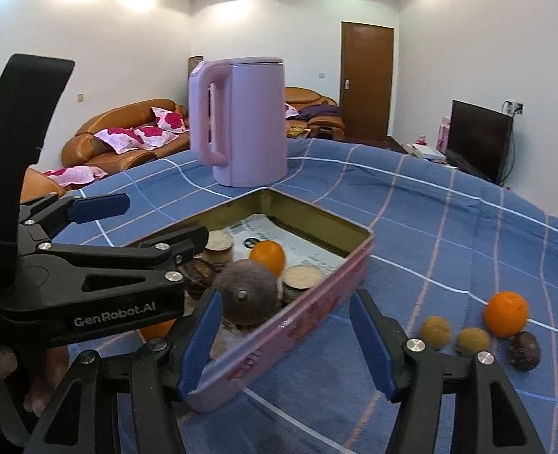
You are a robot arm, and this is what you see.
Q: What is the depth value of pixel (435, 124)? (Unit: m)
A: 2.22 m
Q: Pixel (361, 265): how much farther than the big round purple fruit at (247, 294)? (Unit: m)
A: 0.04 m
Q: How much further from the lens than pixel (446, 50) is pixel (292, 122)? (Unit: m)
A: 1.34 m
